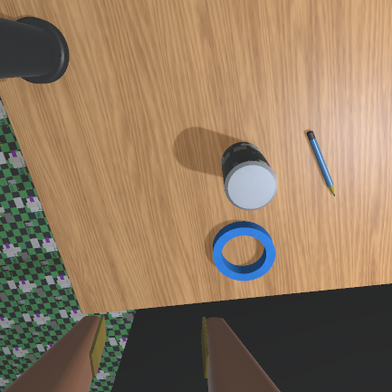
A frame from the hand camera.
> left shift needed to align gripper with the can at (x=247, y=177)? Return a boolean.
False
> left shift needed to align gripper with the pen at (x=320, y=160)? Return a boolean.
False
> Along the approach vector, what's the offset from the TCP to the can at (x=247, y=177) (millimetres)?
263 millimetres
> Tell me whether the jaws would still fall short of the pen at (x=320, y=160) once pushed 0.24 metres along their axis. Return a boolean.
True
